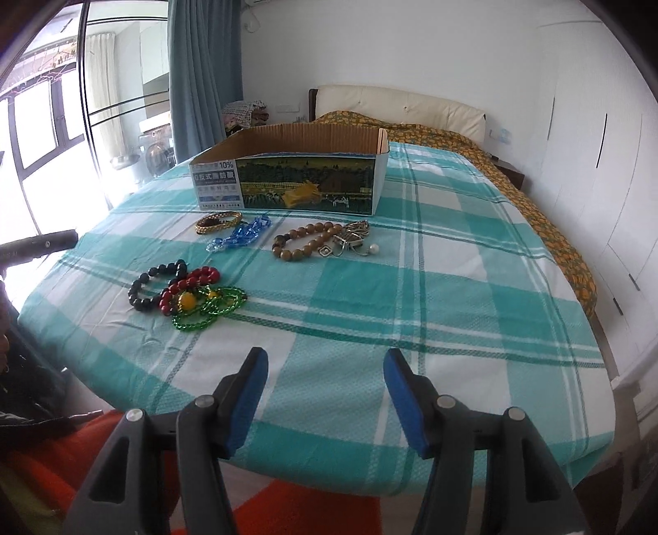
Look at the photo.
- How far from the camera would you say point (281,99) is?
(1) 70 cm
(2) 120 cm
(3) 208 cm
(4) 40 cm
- (3) 208 cm
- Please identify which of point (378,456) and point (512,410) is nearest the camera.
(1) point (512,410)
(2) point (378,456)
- (1) point (512,410)
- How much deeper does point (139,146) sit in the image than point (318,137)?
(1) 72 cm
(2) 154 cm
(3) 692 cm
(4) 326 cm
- (2) 154 cm
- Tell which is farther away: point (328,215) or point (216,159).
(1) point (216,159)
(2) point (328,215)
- (1) point (216,159)
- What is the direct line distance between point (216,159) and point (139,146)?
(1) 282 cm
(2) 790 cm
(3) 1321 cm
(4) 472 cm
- (1) 282 cm
